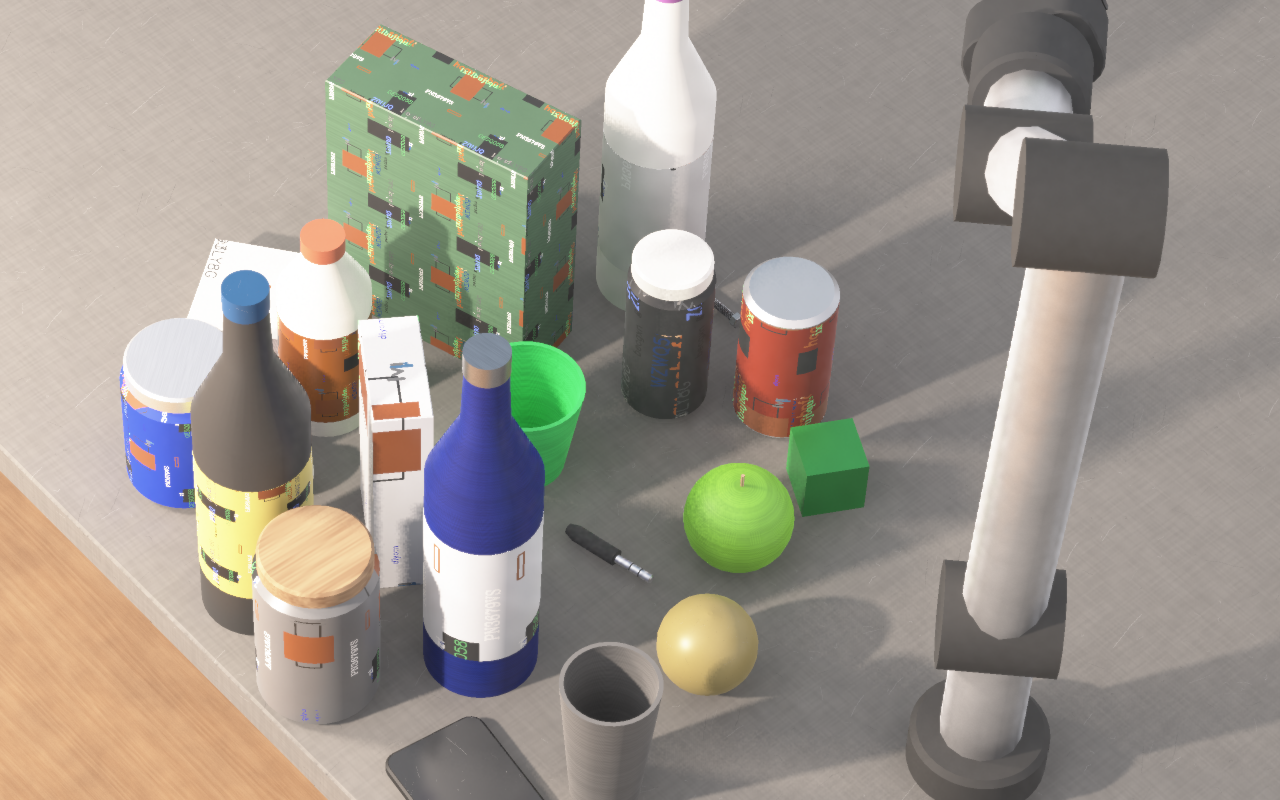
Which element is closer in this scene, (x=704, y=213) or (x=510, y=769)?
(x=510, y=769)

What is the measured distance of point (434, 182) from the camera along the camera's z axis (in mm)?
2752

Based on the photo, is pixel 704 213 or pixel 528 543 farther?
pixel 704 213

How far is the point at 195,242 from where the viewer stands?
293.3cm

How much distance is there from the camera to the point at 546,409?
9.228 feet

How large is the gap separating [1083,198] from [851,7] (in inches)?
39.38

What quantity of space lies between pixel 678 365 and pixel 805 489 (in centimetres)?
12.3

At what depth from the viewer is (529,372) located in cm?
279.7

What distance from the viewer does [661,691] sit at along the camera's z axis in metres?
2.551

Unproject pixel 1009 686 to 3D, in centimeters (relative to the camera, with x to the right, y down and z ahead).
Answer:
(23.2, 18.0, 256.4)

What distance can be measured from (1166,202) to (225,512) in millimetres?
738

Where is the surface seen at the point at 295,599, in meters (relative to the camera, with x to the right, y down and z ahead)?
(-0.216, 0.125, 2.562)

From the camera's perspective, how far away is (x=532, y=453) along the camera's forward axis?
255.1 centimetres

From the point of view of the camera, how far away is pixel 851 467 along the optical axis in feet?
9.074

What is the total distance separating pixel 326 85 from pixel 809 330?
36.4 cm

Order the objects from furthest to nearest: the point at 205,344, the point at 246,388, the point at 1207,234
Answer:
the point at 1207,234 > the point at 205,344 > the point at 246,388

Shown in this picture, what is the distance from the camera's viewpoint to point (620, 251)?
2866mm
